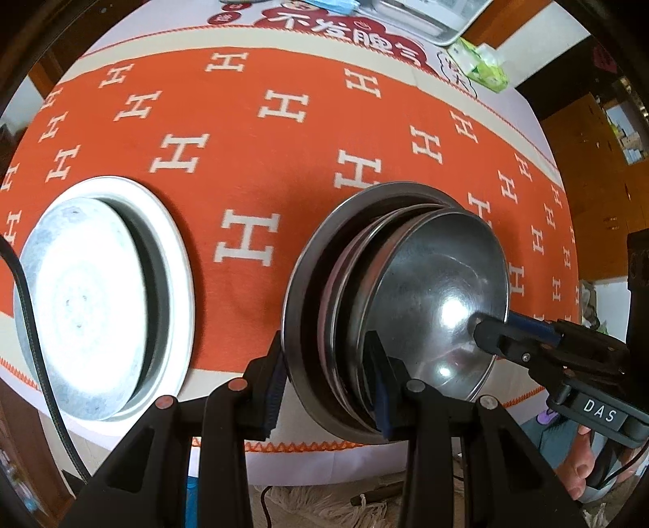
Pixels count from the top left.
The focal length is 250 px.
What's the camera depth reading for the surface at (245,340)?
About 7.2 inches.
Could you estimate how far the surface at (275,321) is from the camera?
About 7.5 inches.
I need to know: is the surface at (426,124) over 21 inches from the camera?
Nope.
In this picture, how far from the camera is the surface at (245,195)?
About 7.7 inches.
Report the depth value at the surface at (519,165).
About 12.9 inches.
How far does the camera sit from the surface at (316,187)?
About 8.4 inches.
